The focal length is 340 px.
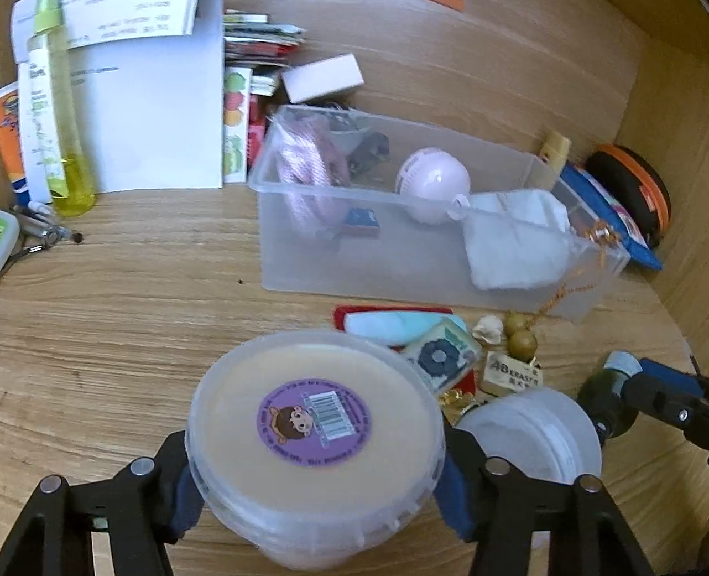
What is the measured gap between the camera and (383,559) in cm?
10.6

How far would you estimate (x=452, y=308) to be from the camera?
0.222 meters

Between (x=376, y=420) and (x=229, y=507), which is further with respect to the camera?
(x=376, y=420)

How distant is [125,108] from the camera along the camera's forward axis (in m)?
0.209

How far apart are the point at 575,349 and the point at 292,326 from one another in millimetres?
212

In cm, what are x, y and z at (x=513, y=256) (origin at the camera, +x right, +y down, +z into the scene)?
(9.7, -2.0, 19.1)

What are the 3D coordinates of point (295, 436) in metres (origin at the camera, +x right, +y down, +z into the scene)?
(-0.014, 0.035, 0.073)

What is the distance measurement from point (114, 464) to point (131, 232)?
0.587ft

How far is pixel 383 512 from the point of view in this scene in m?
0.063

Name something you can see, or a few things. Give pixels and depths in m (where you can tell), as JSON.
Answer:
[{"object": "clear plastic bin", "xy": [432, 264]}, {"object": "spray bottle", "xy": [55, 120]}, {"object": "round cream tub", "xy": [316, 430], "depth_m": 0.076}]

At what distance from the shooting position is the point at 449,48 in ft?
1.046

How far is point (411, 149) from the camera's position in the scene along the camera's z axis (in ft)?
0.958

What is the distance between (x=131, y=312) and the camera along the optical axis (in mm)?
168

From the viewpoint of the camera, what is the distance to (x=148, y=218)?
0.234 meters

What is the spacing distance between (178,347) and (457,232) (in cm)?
16.0

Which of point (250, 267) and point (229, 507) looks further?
point (250, 267)

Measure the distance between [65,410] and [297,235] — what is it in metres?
0.154

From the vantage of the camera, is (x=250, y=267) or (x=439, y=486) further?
(x=250, y=267)
